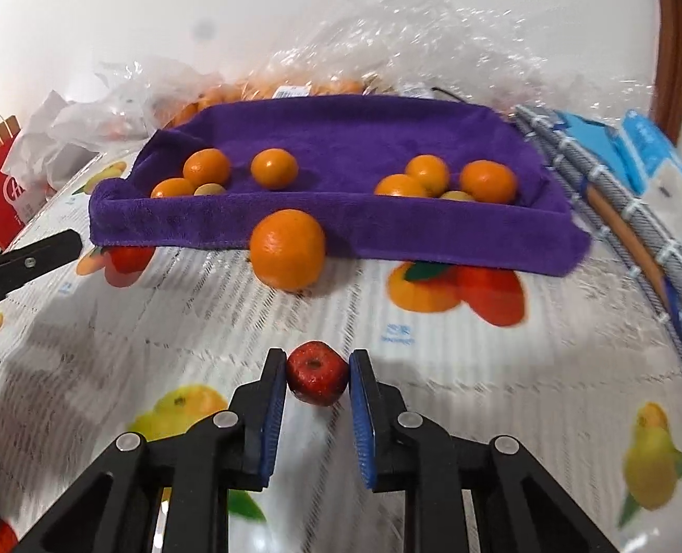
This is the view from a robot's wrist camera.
Which is closer: pixel column 297, row 549, pixel column 81, row 425?
Pixel column 297, row 549, it seems.
What's the depth to pixel column 486, row 429? (in inches)
I'd say 4.7 inches.
the depth at pixel column 353, row 507? (in inches)
It's 3.9 inches away.
Please estimate how far pixel column 486, row 429 lies from pixel column 81, row 425. (in inches)
Straight line: 7.8 inches.
which of pixel column 266, row 126 and pixel column 51, row 249 does the camera see from farther away
That's pixel column 266, row 126.
does pixel column 463, row 217 sit further than 10 inches away from the lens
Reply YES or NO.
NO.
